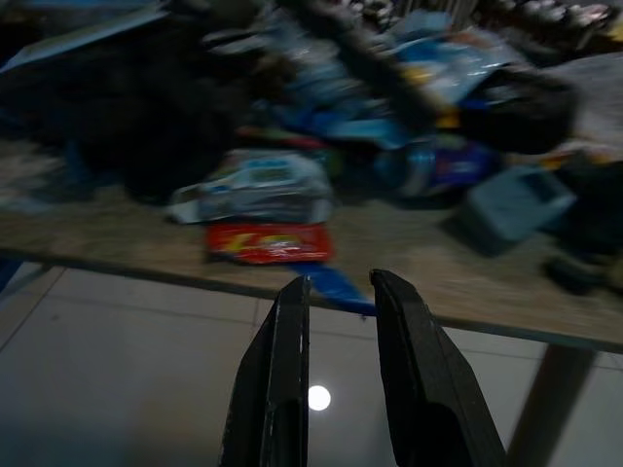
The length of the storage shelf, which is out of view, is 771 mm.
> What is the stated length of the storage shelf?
771 mm
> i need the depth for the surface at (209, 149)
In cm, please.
25.9 cm.
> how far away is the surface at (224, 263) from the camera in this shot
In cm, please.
22.2 cm.
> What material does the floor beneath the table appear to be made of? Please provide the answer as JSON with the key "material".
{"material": "tile"}
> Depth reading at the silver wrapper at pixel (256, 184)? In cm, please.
25.2 cm.
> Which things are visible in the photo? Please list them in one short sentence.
The photo shows a cluttered table bearing a red packet, a silvery packet, a grey-blue box-like object, dark items and assorted plastic packaging, with two dark gripper fingers in front and a pale floor below.
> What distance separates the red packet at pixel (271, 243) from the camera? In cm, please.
23.5 cm.
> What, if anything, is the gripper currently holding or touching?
The gripper does not appear to be holding or touching anything.
